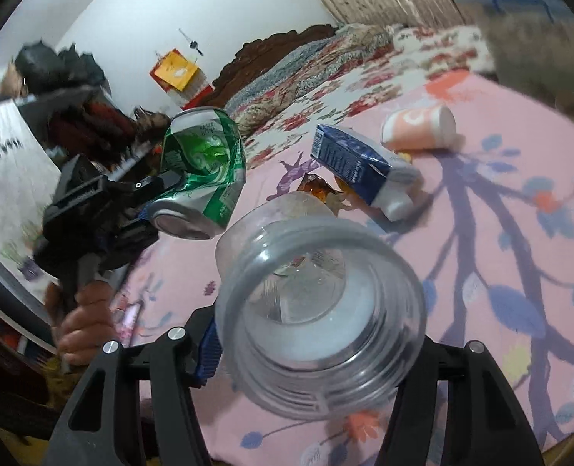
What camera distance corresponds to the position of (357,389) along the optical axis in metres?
0.068

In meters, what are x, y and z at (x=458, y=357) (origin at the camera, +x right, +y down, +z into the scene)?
(0.063, 0.046, 0.062)

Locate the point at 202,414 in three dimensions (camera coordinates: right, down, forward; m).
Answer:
(-0.092, 0.192, 0.185)

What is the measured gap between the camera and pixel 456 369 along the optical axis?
57mm

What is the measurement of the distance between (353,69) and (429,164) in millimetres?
1322

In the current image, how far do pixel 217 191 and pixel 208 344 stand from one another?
0.126m

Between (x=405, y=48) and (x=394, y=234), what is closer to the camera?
(x=394, y=234)

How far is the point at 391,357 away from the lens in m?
0.067

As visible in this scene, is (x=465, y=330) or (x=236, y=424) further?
(x=236, y=424)

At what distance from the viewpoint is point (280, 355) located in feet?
0.256

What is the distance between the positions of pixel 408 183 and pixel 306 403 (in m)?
0.176

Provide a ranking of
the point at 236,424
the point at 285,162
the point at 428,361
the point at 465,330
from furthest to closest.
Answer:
1. the point at 285,162
2. the point at 236,424
3. the point at 465,330
4. the point at 428,361

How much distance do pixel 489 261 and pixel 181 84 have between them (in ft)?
8.214

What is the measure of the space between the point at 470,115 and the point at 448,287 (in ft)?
0.930

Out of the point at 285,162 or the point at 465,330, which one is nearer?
the point at 465,330

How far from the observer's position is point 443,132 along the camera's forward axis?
0.646 ft

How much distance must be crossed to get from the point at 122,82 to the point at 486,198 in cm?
287.6

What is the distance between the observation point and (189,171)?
0.590 feet

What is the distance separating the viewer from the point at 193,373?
0.211 ft

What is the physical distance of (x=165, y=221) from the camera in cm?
17.2

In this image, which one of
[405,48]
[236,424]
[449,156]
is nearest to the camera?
[236,424]

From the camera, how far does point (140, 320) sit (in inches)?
15.98

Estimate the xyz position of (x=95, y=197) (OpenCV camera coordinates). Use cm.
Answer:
(-14.8, -2.7, 13.7)
